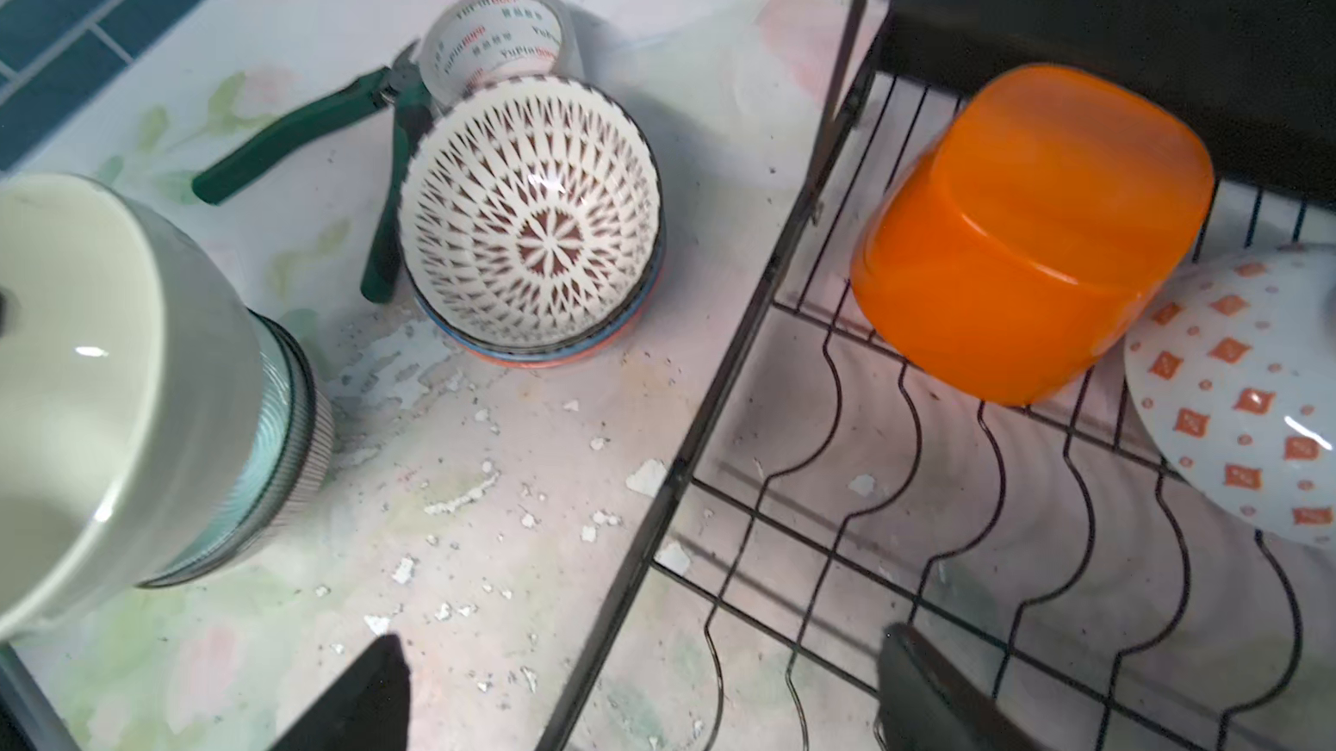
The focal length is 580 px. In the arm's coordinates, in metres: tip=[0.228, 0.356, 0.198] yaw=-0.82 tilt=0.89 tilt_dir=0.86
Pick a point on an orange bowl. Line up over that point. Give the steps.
Orange bowl: pixel (1038, 233)
Going straight down, the gripper lands at: (685, 624)
Gap right in the image ≈ 0.132 m
Gap up in the image ≈ 0.115 m
Image right, in the arm's axes = (cos(yaw), sin(yaw)) = (cos(-0.82), sin(-0.82)) = (0.682, -0.731)
Image up, in the arm's axes = (-sin(yaw), cos(yaw)) = (0.731, 0.682)
Move = gap right × image right + gap up × image up = 0.132 × (0.682, -0.731) + 0.115 × (0.731, 0.682) = (0.174, -0.018) m
Goal = tip + move = (0.228, 0.356) + (0.174, -0.018) = (0.402, 0.338) m
Distance to move = √(0.174² + (-0.018)²) = 0.175 m
Lined up to begin with (within 0.02 m)? 0.175 ≥ 0.02, so no
